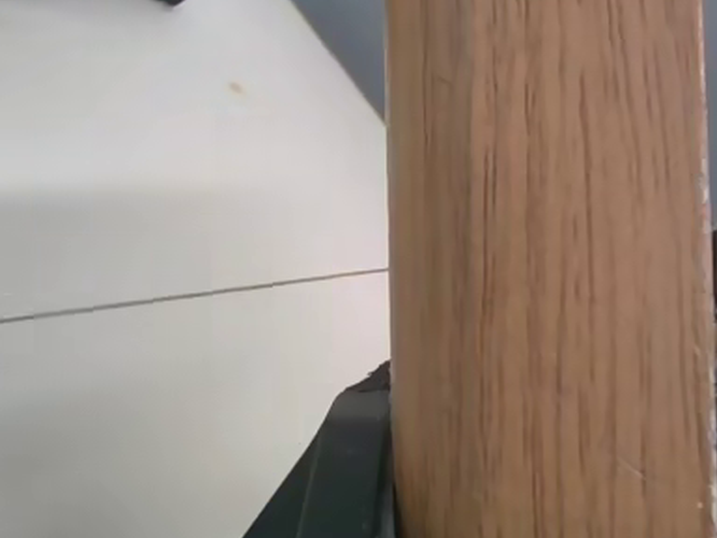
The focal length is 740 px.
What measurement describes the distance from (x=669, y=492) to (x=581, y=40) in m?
0.042

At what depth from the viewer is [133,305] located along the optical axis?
32.2 centimetres

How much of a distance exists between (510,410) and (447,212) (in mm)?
19

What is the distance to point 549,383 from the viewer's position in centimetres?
6.3

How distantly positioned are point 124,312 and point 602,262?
0.893 ft

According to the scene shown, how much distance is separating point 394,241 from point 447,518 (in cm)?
2.7

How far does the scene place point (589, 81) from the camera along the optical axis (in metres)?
0.068

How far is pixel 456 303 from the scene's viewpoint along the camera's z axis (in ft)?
0.218

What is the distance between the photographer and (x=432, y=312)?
0.223ft

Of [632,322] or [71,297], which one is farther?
[71,297]

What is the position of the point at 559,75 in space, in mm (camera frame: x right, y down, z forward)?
(19, -18, 68)

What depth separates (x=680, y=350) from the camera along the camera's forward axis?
0.062 m

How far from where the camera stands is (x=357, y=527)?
2.51 inches

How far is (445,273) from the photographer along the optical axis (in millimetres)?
68

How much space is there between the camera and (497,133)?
0.223ft

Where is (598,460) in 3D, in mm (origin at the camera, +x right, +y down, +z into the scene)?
(21, 17, 60)

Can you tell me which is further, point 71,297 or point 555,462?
point 71,297

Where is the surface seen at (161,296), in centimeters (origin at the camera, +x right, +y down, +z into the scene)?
(-8.6, 1.3, 33.7)

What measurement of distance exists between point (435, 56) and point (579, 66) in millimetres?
14

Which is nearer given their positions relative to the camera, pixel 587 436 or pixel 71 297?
pixel 587 436
